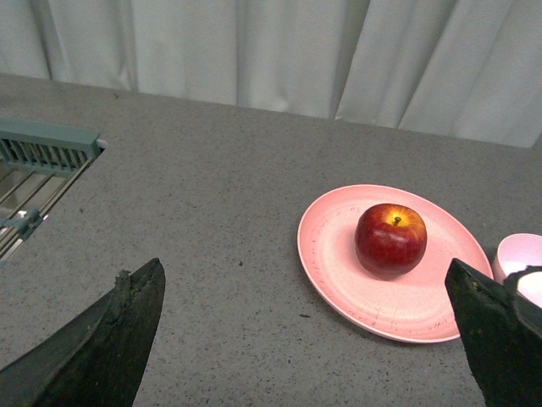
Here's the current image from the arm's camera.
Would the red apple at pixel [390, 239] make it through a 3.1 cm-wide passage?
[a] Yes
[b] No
[b] No
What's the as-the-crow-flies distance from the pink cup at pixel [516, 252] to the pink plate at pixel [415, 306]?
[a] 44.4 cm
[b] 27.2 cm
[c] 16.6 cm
[c] 16.6 cm
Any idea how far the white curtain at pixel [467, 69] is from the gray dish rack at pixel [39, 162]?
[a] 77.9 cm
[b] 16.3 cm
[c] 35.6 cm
[a] 77.9 cm
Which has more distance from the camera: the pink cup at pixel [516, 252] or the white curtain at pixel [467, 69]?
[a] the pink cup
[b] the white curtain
[b] the white curtain
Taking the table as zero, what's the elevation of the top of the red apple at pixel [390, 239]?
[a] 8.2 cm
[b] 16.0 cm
[a] 8.2 cm
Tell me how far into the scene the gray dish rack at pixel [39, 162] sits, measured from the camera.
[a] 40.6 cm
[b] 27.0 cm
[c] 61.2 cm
[c] 61.2 cm
